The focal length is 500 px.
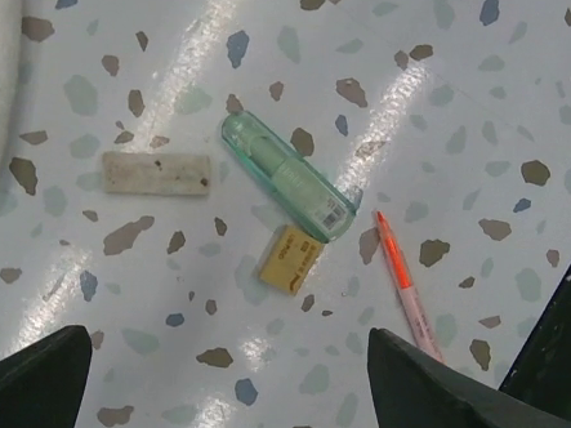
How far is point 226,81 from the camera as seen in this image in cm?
27.1

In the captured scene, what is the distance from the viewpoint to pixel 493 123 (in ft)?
0.99

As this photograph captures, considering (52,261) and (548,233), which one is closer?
(52,261)

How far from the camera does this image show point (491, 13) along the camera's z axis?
0.984 feet

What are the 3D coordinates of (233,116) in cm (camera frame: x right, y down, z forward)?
(-2.7, -5.0, 26.3)

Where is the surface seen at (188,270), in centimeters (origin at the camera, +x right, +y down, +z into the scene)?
(-5.2, 3.0, 26.7)

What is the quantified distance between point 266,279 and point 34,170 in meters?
0.13

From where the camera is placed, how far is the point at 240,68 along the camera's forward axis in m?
0.27

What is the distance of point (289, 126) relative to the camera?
10.93 inches

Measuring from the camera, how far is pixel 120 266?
26.0cm

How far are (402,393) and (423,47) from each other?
22.9 centimetres

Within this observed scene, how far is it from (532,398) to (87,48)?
0.32 meters

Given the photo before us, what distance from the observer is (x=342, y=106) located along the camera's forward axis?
28.3 centimetres

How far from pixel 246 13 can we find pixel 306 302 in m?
0.16

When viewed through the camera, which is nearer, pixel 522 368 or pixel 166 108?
pixel 166 108

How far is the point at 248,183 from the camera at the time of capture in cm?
27.3

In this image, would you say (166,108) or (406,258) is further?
(406,258)

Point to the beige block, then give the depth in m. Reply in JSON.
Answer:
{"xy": [156, 173], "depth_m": 0.253}
